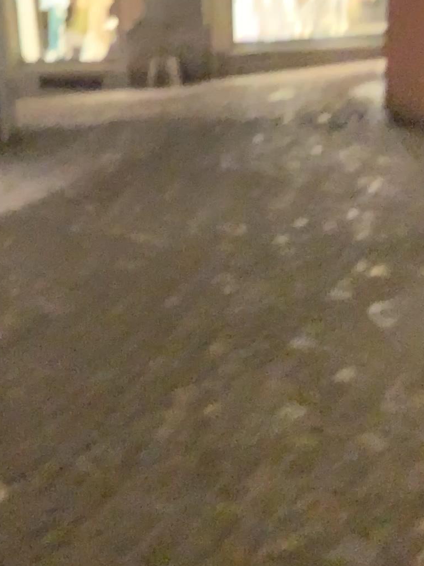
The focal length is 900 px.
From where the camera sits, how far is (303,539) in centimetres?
211

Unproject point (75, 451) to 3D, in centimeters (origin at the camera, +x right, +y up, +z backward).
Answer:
(-40, -50, -263)

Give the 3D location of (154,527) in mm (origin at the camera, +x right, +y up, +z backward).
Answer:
(-144, -609, -2220)

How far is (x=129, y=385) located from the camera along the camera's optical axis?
3.03 m

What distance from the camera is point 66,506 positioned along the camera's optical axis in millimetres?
2347

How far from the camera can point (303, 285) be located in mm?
3751

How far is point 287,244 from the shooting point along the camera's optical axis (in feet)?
14.1

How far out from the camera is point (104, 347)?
336 centimetres

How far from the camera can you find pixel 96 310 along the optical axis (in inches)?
148

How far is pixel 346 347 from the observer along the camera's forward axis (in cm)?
313

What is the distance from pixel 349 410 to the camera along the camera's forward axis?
8.87 feet

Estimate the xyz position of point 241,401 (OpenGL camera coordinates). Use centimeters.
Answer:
(9, -38, -284)
